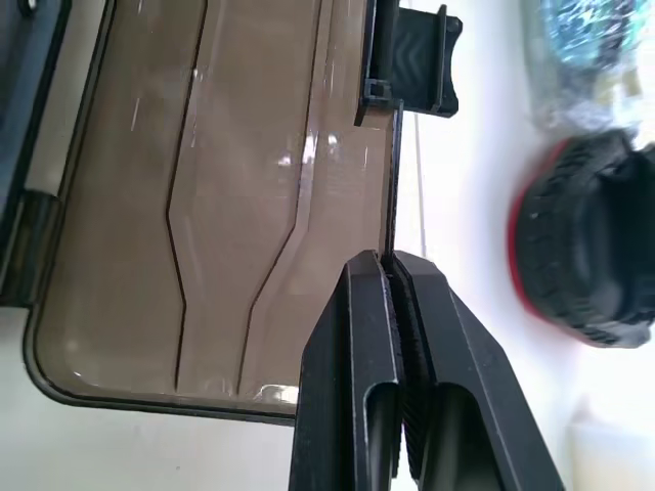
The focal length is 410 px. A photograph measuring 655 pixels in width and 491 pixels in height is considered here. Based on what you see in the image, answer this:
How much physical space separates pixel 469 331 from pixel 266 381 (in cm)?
8.3

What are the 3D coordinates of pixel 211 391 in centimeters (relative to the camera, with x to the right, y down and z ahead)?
(-3.5, 4.6, 12.6)

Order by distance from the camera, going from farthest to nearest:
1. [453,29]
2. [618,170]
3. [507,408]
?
1. [618,170]
2. [453,29]
3. [507,408]

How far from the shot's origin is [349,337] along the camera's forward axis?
2.50 inches

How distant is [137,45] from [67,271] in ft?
0.262

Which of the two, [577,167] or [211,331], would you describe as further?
[577,167]

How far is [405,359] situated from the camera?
0.209 feet

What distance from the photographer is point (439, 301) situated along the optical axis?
0.228ft

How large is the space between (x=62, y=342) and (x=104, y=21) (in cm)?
10.7

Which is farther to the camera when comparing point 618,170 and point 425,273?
point 618,170

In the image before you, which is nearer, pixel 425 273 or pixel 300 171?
pixel 425 273

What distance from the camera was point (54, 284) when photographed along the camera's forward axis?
0.124m

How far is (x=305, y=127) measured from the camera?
0.476 feet

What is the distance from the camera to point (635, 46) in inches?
10.10

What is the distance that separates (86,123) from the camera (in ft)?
0.435

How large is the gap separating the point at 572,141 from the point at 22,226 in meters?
0.305

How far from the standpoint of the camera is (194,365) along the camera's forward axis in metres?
0.126

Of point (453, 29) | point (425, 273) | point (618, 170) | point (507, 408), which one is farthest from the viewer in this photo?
point (618, 170)

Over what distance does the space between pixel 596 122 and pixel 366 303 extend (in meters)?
0.291

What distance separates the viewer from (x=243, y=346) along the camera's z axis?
132 millimetres

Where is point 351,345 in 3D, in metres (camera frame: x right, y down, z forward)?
(0.004, 0.015, 0.062)

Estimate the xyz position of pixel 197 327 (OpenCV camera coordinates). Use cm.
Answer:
(-4.0, 2.7, 12.9)

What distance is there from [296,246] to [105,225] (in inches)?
2.46
